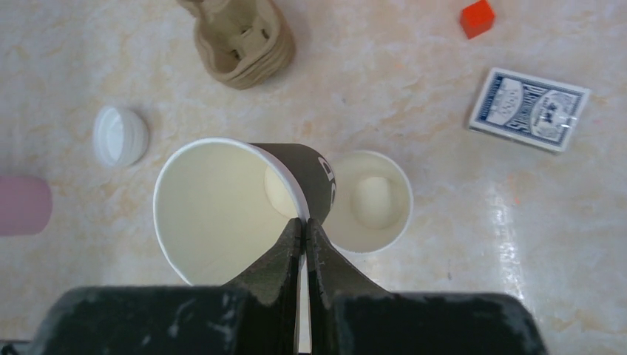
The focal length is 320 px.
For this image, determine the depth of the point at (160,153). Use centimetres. 48.8 cm or so.
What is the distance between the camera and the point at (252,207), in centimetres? It's about 22.9 cm away.
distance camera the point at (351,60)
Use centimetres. I'd estimate 40.0 cm.
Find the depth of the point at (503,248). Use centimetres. It's roughly 33.0 cm from the lens.
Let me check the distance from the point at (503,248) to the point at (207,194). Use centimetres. Just about 30.2 cm.
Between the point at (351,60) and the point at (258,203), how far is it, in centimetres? It's about 24.9 cm.
